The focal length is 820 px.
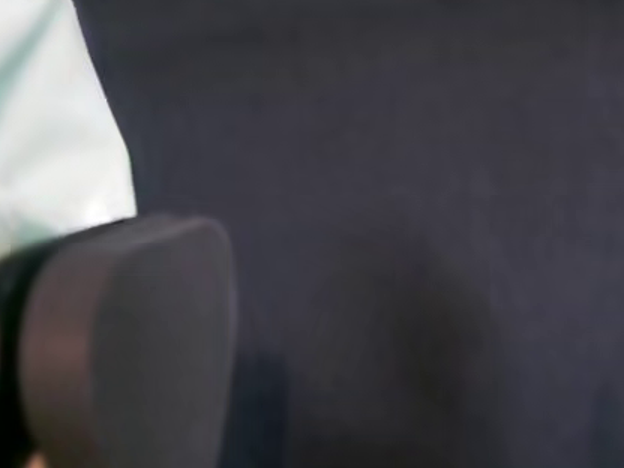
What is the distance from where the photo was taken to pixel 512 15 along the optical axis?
7.92 inches

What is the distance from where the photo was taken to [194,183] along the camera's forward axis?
0.664 feet

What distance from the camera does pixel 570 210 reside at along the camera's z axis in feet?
0.646

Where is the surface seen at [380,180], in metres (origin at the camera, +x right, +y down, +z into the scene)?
(0.017, -0.012, 0.200)

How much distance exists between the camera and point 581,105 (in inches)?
7.82

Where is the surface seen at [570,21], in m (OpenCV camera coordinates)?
(0.063, -0.052, 0.200)

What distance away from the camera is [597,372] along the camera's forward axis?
0.193 metres

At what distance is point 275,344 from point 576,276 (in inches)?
2.94

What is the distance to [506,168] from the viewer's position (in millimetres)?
199

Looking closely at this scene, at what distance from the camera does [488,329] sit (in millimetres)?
196

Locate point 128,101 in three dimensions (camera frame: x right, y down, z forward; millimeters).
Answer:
(-39, -29, 204)

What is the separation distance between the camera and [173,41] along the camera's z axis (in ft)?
0.672

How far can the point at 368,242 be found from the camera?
0.199 metres
